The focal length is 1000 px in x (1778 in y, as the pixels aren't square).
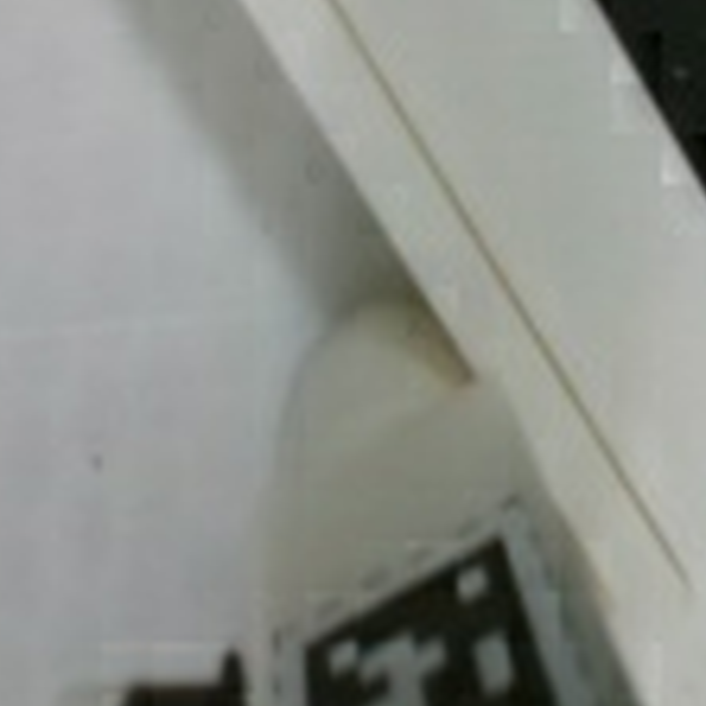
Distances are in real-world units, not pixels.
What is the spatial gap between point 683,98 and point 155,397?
0.081 metres

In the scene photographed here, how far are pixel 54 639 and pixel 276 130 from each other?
0.176 ft

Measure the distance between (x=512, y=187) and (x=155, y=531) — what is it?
0.063 meters

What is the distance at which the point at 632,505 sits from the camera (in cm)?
12.2

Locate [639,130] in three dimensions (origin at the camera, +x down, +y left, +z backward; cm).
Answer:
(-1.5, -3.4, -11.5)

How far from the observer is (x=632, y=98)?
4.52 inches

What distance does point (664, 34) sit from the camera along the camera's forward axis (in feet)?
0.470

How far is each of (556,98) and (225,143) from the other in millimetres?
49

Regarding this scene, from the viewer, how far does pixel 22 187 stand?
0.141 meters

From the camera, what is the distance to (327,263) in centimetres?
14.3

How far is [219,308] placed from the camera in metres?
0.144

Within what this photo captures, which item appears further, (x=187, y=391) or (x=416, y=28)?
(x=187, y=391)

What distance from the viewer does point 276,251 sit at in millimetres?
143

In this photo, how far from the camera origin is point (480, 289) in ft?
0.385

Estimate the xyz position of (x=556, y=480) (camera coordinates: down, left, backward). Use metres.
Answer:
(0.009, -0.025, -0.121)

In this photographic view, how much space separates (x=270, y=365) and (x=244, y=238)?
0.036 ft

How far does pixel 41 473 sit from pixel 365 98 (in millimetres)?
63

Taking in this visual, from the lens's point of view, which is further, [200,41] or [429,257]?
[200,41]

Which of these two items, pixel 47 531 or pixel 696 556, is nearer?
pixel 696 556

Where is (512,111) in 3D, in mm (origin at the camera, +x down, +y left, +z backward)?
(-16, -18, -115)

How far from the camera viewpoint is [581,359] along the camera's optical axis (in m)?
0.120
